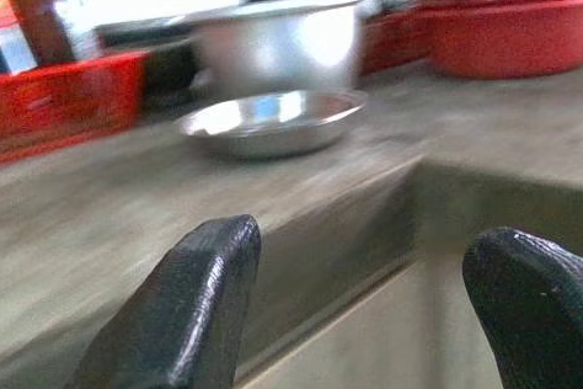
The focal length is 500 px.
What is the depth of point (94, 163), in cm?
46.1
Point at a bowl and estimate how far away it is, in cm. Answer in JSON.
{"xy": [311, 111], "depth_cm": 51.7}
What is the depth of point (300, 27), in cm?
50.6
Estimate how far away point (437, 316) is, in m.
0.455
